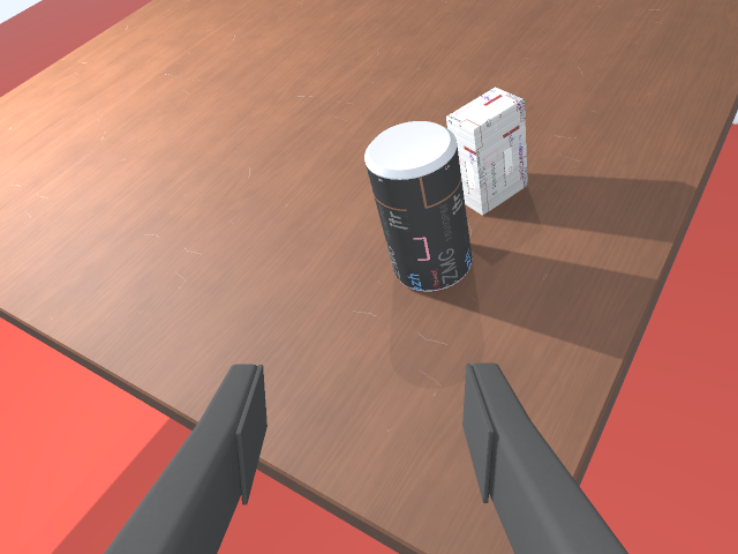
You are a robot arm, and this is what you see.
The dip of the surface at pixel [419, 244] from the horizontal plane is 90 degrees.
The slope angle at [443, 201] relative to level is 90 degrees.
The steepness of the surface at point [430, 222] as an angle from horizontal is 90 degrees.
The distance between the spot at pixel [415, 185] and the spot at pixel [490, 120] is 11.5 centimetres.
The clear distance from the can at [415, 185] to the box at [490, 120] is 3.7 centimetres.
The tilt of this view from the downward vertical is 45 degrees.
